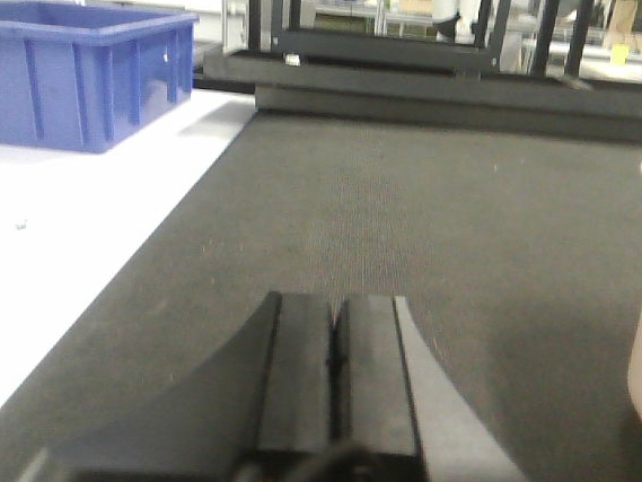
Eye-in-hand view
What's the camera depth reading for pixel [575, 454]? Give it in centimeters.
Roughly 30.1cm.

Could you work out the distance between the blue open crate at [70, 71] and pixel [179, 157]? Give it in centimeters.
Roughly 17.0cm.

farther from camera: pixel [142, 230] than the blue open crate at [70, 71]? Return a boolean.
False

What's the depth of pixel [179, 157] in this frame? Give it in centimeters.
Roughly 75.8cm.

